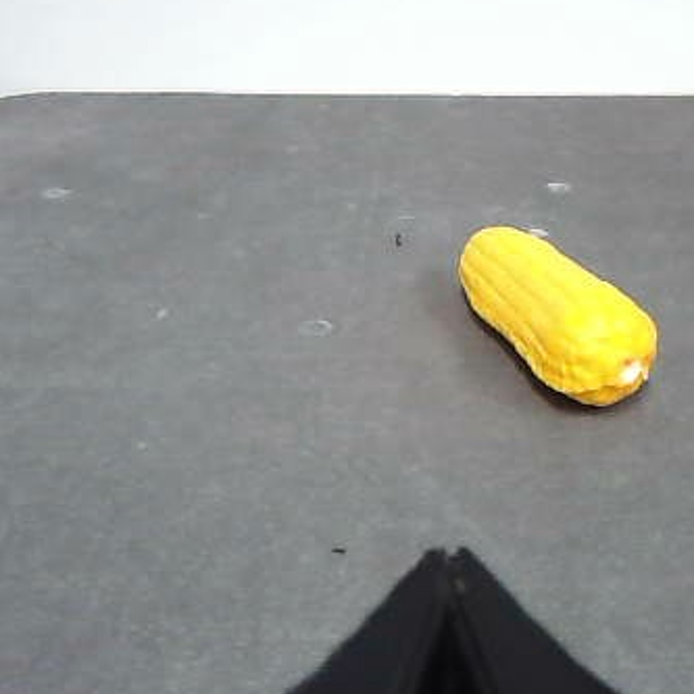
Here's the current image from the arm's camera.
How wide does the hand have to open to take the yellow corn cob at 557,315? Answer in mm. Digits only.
49

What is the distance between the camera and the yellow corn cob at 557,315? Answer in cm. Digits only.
36.9

